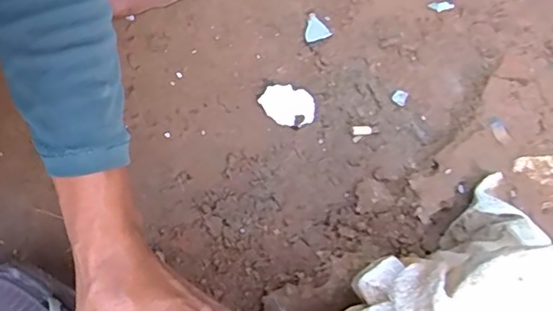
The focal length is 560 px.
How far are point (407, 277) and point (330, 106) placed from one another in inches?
9.91

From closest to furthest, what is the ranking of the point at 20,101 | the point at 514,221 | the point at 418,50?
the point at 20,101
the point at 514,221
the point at 418,50

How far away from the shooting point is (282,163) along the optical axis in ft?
1.75

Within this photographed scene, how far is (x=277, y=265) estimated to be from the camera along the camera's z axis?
49.1 centimetres

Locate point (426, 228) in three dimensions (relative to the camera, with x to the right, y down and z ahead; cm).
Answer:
(12.8, 6.2, 52.3)

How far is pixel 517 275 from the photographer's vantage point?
1.067 ft

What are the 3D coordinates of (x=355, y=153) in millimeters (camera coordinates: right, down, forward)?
(72, -3, 550)

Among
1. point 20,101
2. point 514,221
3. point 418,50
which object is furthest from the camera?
point 418,50

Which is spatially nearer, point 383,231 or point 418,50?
point 383,231

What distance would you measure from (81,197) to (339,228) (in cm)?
26.8

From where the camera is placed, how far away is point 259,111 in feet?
1.79

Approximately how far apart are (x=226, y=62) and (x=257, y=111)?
59 millimetres

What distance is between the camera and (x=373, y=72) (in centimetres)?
58.2

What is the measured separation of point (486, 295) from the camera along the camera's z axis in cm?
31.7

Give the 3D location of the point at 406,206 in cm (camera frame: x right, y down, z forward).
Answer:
(11.1, 4.4, 52.0)

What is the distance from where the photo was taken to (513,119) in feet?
1.82

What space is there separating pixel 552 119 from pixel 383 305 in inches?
11.36

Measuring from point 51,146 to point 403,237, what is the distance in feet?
1.05

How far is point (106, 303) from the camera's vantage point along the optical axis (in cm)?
30.2

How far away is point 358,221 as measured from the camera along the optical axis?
51.6 centimetres

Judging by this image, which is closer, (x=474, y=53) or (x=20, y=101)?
(x=20, y=101)

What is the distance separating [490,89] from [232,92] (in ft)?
0.80

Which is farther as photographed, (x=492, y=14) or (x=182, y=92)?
(x=492, y=14)
